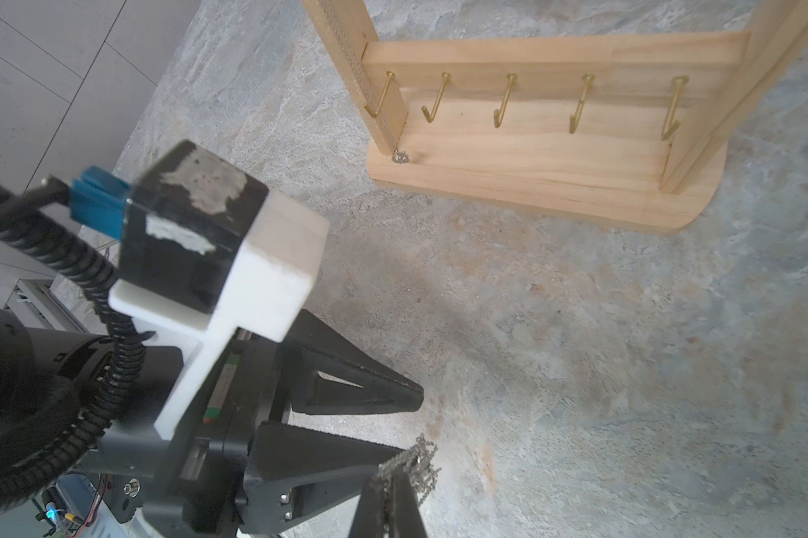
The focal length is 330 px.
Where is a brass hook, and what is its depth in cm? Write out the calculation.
Location: (513, 76)
Opposite edges: (494, 126), (513, 73)
Apparent span = sqrt((513 - 494)^2 + (126 - 73)^2) = 56 px
Physical span: about 3.4 cm
Distance from the camera = focal length * physical span / apparent span = 330 * 3.4 / 56 = 20.0 cm
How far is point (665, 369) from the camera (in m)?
0.213
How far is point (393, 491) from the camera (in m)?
0.086
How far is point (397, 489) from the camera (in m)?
0.086
